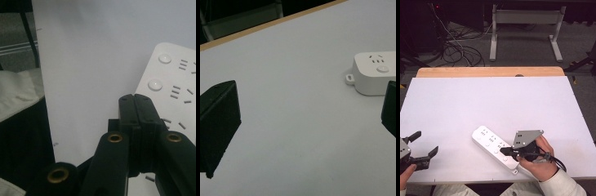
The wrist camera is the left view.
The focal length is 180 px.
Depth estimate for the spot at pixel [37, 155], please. 0.213 metres
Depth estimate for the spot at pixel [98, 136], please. 0.192 metres
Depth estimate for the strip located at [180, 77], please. 0.191 metres
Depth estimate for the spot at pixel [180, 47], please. 0.218 metres
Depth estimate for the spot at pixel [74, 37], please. 0.284 metres
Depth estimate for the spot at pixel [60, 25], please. 0.301 metres
